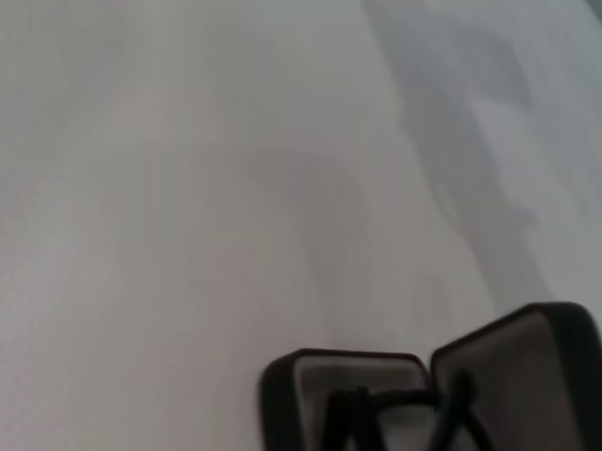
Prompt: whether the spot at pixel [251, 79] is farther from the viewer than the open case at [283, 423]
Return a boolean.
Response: True

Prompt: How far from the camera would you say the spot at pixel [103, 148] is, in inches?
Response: About 8.5 inches

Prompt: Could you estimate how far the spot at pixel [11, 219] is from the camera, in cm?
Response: About 18.9 centimetres

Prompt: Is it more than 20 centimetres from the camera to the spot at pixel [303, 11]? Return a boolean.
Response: True

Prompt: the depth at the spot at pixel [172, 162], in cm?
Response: About 23.1 centimetres

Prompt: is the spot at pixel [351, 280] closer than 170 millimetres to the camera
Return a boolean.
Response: False

